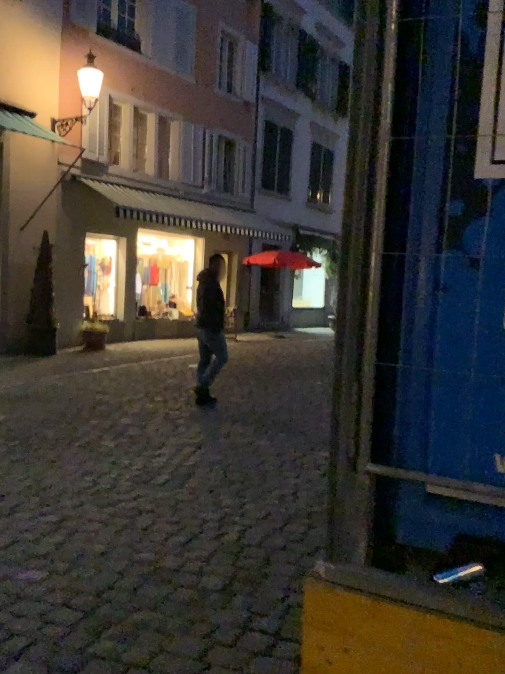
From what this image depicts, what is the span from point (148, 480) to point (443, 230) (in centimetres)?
322

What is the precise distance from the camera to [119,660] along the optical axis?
8.03 ft

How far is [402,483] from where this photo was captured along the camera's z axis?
1.92m

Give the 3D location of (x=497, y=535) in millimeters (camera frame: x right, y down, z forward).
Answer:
(646, 521, 1814)

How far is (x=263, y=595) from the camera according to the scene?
292 cm

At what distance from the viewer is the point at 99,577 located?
10.2ft

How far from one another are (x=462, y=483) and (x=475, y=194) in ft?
2.54

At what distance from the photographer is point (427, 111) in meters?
1.88

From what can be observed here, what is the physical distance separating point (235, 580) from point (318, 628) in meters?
1.23

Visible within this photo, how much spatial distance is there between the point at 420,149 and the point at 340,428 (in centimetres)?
81

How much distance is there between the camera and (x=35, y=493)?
4288 mm

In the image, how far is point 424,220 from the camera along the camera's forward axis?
6.18ft

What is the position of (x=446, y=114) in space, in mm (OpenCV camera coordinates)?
(521, -598, 1820)

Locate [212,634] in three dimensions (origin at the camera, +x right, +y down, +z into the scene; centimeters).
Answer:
(-15, 113, 262)

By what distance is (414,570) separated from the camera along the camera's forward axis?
76.2 inches

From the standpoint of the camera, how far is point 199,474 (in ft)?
15.4
